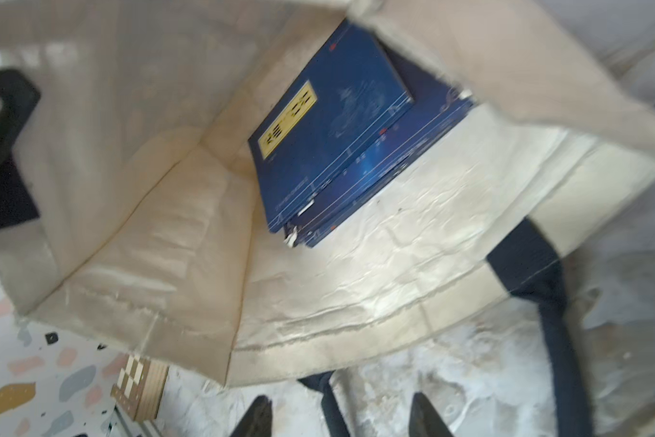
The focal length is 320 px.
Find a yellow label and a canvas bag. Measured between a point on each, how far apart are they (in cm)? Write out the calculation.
Yellow label: at (296, 108), depth: about 32.5 cm
Canvas bag: at (150, 262), depth: about 25.6 cm
Offset across the image: about 17.5 cm
Depth offset = 32.5 - 25.6 = 6.9 cm
Total distance = sqrt(offset across the image^2 + depth offset^2) = sqrt(17.5^2 + 6.9^2) = 18.8 cm
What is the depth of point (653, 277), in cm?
15.9
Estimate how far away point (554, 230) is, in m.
0.169
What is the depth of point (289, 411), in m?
0.301
